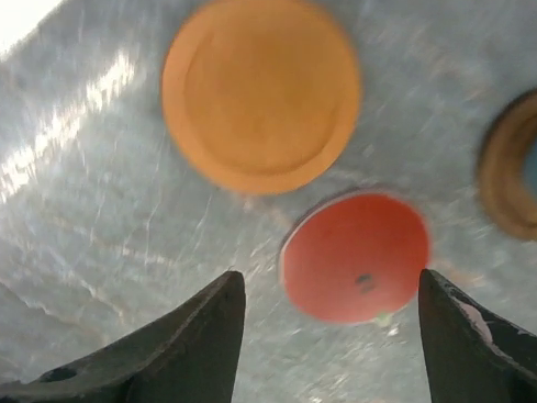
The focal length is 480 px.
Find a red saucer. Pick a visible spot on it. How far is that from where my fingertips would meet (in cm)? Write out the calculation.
Where the fingertips would meet: pixel (329, 281), depth ≈ 14.9 cm
Red saucer: pixel (355, 257), depth ≈ 26.0 cm
Forward = object depth − fingertip depth = 26.0 − 14.9 = 11.1 cm
Right of the fingertips ≈ 1.3 cm
Down from the fingertips ≈ 0.1 cm
Straight-line distance = √(forward² + right² + down²) = √(11.1² + 1.3² + 0.1²) = 11.2 cm
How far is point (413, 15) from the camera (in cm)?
22.6
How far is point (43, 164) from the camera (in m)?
0.202
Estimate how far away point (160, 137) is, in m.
0.212
